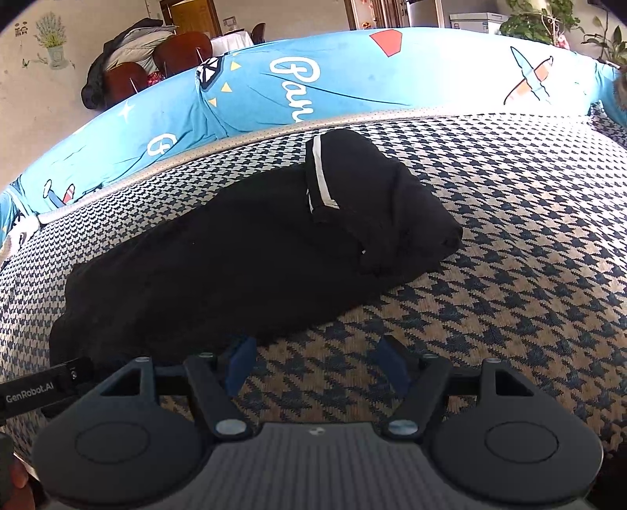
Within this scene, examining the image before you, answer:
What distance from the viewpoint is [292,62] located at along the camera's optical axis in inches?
15.86

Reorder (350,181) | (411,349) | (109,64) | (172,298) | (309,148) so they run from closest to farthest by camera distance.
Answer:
(411,349)
(172,298)
(350,181)
(309,148)
(109,64)

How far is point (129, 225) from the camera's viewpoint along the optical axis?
35.4 cm

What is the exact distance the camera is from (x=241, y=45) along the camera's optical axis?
143.0 cm

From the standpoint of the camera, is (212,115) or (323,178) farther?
(212,115)

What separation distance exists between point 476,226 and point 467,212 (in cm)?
2.3

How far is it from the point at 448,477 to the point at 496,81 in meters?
0.61

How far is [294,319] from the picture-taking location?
0.19 meters

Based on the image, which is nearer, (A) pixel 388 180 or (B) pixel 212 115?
(A) pixel 388 180

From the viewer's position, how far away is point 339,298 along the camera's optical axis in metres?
0.19

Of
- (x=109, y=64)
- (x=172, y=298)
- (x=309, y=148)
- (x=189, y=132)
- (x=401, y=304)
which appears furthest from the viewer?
(x=109, y=64)

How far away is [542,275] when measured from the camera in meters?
0.17

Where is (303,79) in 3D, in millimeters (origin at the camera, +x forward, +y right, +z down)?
(417, -20, -325)

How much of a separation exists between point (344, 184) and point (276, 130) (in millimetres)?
280

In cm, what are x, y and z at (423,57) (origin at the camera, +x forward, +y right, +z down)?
(38.4, 18.8, -37.6)

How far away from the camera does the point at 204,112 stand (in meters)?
0.44

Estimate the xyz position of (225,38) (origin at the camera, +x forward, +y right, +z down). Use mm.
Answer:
(1365, -585, -1504)

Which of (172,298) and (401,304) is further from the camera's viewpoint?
(172,298)

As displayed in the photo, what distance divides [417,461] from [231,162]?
0.43 meters

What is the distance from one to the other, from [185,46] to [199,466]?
5.944 feet

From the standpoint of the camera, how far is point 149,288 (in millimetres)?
228

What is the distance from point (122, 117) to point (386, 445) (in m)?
0.67

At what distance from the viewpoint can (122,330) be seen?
7.97 inches
